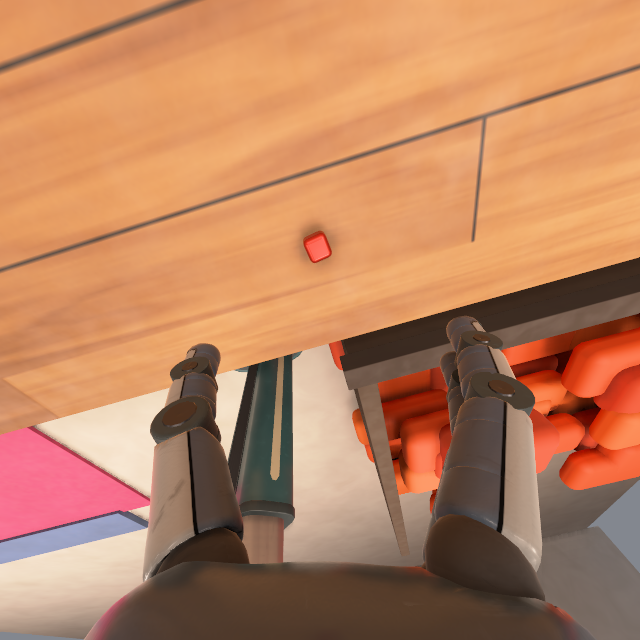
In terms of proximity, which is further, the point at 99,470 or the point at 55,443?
the point at 99,470

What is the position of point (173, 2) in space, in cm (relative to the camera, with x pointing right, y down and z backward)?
(-11.2, -24.4, -17.8)

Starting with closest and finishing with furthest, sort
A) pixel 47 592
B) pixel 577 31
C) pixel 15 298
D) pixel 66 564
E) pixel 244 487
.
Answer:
pixel 577 31 → pixel 15 298 → pixel 244 487 → pixel 66 564 → pixel 47 592

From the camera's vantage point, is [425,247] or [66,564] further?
[66,564]

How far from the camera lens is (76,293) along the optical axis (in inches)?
11.24

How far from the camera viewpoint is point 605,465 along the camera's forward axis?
3.924 ft

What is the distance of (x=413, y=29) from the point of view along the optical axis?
198 mm

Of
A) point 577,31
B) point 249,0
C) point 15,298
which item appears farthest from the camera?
point 15,298

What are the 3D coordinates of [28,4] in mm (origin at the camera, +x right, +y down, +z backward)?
(-216, -234, -171)

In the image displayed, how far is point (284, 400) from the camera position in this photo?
0.60 metres

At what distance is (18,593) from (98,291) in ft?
18.69

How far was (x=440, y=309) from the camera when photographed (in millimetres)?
355

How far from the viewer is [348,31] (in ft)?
0.64

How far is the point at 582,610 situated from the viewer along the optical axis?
11.669ft

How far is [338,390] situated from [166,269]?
1.44 meters

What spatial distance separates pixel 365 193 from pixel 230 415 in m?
1.70

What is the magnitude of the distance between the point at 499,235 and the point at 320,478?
2.50m

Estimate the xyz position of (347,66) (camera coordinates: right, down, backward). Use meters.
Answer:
(0.024, -0.225, -0.206)

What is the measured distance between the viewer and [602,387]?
40.55 inches

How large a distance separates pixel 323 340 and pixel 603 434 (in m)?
1.62

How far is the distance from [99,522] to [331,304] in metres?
3.26

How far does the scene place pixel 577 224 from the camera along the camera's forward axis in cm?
30.6

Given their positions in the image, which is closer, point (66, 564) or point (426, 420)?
point (426, 420)
